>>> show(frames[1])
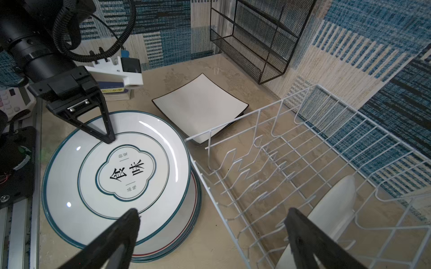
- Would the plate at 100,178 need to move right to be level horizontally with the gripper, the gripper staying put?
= yes
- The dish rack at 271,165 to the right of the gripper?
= yes
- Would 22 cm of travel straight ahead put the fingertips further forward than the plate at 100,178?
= yes
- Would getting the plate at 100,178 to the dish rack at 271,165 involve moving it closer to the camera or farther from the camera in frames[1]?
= farther
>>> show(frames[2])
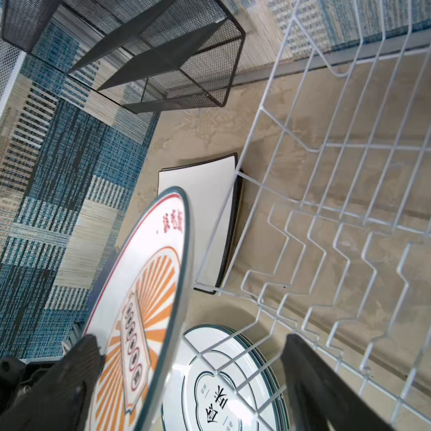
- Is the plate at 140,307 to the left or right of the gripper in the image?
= left
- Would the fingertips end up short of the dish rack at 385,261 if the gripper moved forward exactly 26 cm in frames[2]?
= no
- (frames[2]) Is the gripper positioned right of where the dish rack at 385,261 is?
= no
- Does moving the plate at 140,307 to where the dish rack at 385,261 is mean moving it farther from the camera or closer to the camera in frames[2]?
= farther
